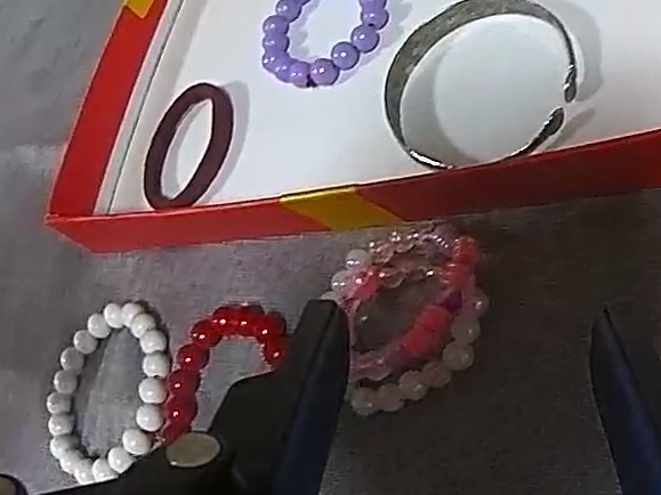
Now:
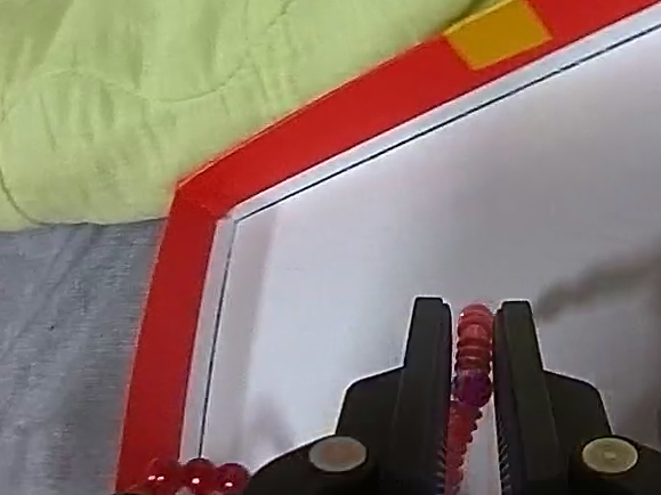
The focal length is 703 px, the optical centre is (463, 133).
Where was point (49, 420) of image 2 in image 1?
[69, 1]
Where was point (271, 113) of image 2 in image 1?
out of view
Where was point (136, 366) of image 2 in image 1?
out of view
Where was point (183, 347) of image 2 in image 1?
out of view
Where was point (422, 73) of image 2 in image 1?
out of view
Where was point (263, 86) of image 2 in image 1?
out of view
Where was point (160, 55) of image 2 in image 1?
out of view
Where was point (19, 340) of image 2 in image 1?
out of view
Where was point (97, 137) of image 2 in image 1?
out of view
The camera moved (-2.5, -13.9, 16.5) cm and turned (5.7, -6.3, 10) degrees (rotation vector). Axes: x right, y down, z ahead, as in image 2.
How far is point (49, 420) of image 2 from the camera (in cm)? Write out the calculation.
Match in image 1: (69, 1)
Lens distortion: too large to triangulate
Depth by eye ≈ 27.0 cm
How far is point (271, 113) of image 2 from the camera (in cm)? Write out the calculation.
Match in image 1: out of view, so can't triangulate
Depth by eye ≈ 22.3 cm
